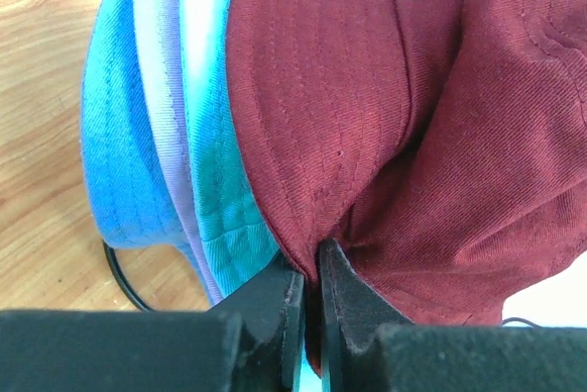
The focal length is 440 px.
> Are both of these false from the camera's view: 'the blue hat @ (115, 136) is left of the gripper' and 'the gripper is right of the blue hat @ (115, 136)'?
No
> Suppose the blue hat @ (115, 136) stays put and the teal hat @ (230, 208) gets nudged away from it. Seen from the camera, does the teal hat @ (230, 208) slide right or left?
Right
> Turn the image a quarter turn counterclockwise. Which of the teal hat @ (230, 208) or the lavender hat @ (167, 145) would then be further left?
The lavender hat
